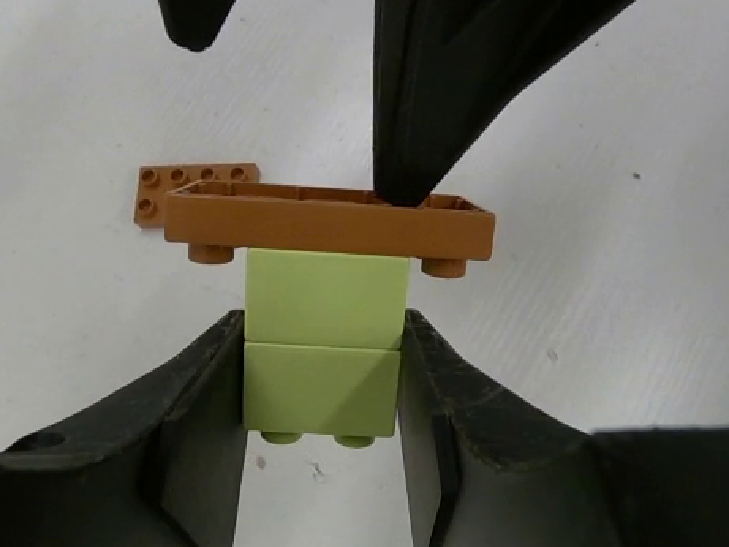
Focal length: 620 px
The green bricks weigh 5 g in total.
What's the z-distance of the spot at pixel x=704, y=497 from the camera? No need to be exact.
3 cm
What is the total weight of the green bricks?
The green bricks weigh 5 g in total.
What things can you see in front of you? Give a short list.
Green toy bricks, brown toy plates, black gripper fingers, pale surface
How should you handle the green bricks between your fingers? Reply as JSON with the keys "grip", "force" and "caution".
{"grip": "hold by opposite sides", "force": "firm but gentle", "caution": "avoid twisting so the bricks stay joined"}
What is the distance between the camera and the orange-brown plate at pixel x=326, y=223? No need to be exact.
12 cm
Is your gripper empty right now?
No, it isn't.
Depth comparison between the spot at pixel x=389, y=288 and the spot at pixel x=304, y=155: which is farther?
the spot at pixel x=304, y=155
